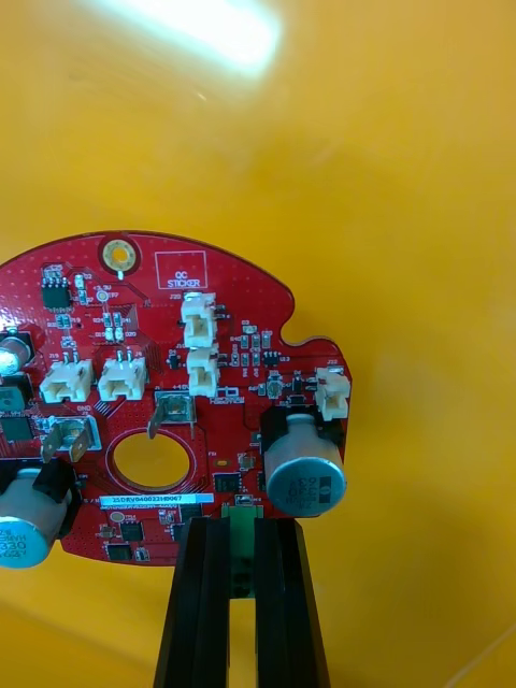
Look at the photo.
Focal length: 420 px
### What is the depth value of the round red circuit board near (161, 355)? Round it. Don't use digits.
nine centimetres

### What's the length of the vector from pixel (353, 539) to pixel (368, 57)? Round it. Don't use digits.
fourteen centimetres

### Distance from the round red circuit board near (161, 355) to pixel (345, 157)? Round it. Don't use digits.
seven centimetres

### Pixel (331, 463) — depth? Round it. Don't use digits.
nine centimetres

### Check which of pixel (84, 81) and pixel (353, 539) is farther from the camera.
pixel (353, 539)

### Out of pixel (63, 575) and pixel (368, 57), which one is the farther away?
pixel (63, 575)

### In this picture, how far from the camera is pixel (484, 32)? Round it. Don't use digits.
ten centimetres

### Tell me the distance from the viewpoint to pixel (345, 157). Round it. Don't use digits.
eleven centimetres

